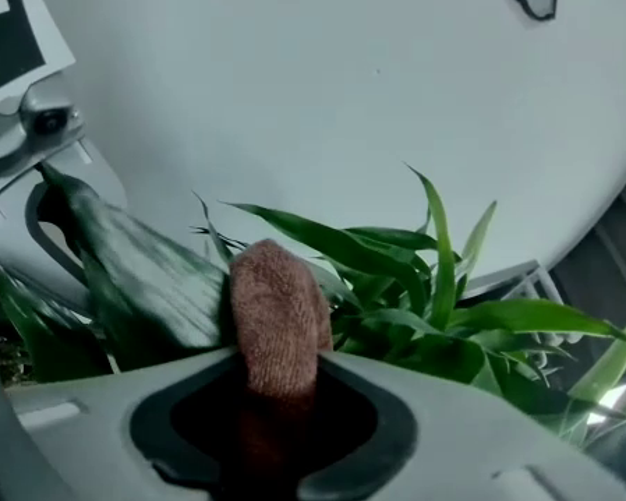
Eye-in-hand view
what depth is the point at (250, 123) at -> I'd say 212 millimetres.
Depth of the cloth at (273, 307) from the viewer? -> I'd estimate 88 millimetres.
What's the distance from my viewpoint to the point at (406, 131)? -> It's roughly 254 millimetres from the lens.
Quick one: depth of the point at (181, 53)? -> Depth: 133 millimetres.
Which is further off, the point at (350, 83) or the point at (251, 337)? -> Looks like the point at (350, 83).
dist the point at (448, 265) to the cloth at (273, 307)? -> ~145 millimetres
